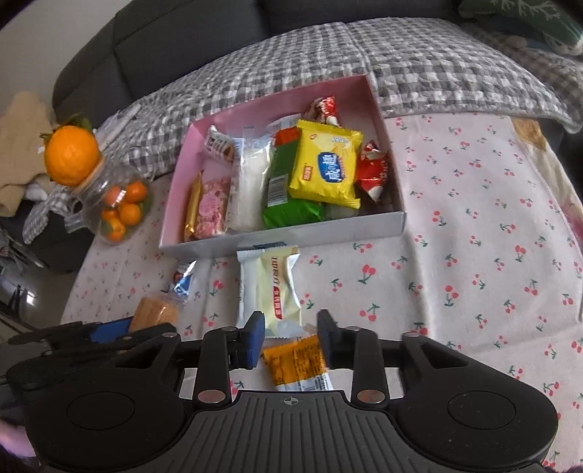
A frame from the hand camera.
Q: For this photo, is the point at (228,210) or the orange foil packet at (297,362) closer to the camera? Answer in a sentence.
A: Of the point at (228,210) and the orange foil packet at (297,362), the one in front from the camera's view is the orange foil packet at (297,362).
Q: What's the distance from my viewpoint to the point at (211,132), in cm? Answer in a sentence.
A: The camera is separated from the point at (211,132) by 33.6 cm.
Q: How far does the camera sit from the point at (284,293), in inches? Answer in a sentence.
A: The point at (284,293) lies at roughly 9.1 in from the camera.
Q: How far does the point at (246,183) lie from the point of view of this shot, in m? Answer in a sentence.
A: Measured from the camera, the point at (246,183) is 0.265 m away.
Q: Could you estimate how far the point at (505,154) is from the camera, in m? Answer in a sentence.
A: The z-distance from the camera to the point at (505,154) is 0.243 m.
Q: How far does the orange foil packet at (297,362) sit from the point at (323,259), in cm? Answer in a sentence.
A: The segment joining the point at (323,259) and the orange foil packet at (297,362) has a length of 9.9 cm.
